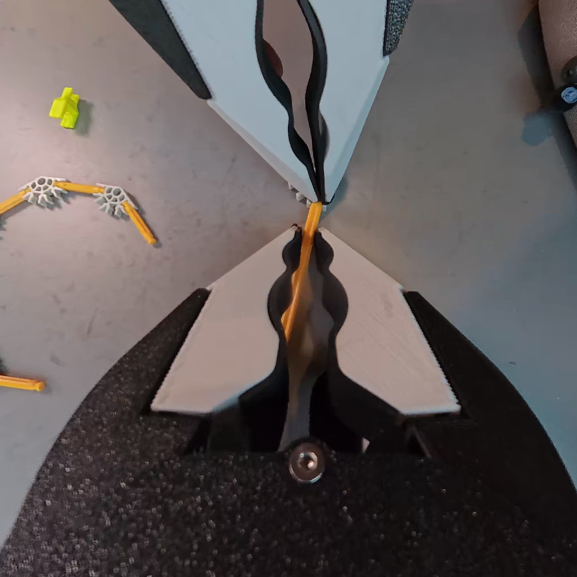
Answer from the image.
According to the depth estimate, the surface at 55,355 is 15.2 centimetres from the camera.
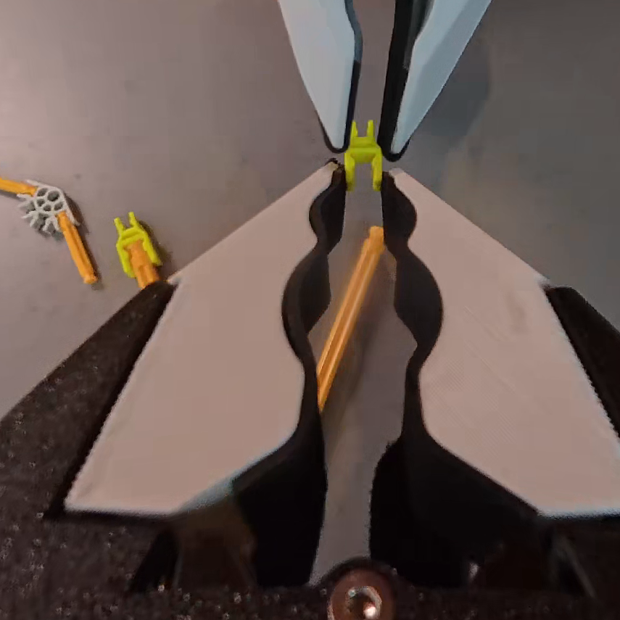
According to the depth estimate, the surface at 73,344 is 18.3 centimetres from the camera.
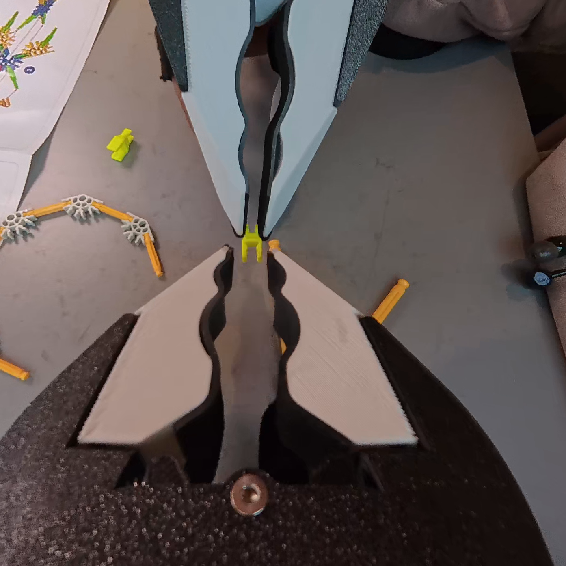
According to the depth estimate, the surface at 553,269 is 19.6 centimetres from the camera.
